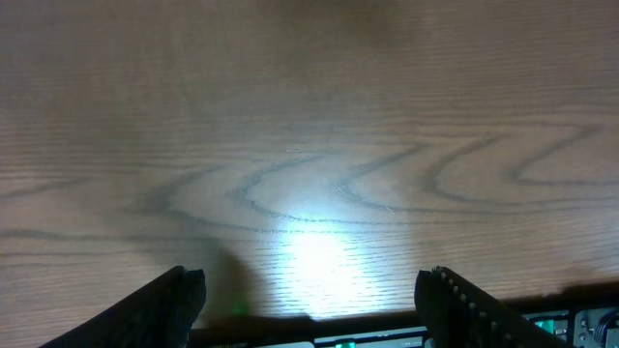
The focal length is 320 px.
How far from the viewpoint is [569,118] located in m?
0.34

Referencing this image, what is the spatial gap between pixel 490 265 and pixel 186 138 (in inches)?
14.76

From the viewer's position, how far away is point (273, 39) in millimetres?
312

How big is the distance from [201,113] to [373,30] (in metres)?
0.19

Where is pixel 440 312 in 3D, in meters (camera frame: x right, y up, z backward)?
(0.036, -0.039, -0.088)

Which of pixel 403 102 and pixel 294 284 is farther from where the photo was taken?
pixel 294 284

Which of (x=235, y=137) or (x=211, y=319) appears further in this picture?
(x=211, y=319)

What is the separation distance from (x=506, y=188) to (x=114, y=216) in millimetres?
436

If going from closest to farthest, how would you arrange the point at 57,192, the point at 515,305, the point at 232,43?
the point at 232,43, the point at 57,192, the point at 515,305

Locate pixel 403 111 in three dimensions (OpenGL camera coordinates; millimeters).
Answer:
(97, 66, -332)

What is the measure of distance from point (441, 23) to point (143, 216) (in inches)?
14.69

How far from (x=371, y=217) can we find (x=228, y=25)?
0.25m

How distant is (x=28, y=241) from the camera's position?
0.34m

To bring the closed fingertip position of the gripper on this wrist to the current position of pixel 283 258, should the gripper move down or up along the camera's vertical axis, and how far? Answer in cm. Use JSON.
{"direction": "down", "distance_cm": 6.2}

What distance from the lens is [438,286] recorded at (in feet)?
0.29

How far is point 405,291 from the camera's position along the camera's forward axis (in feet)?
1.22

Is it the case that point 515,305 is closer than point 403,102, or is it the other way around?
point 403,102

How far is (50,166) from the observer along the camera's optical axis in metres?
0.33

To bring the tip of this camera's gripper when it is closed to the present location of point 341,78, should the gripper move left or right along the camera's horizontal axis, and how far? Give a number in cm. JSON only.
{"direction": "right", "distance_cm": 3.2}

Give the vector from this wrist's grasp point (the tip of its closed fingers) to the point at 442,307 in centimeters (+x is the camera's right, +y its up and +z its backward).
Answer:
(3.7, -0.3, 0.9)

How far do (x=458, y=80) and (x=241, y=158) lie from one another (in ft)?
0.80

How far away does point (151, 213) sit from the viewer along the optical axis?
0.34 meters

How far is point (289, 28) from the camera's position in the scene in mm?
311

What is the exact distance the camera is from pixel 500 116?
337mm

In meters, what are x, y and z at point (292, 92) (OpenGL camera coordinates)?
(-0.020, 0.084, -0.323)

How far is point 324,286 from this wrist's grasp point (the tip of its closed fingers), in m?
0.29

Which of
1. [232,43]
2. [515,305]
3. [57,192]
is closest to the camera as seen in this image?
[232,43]
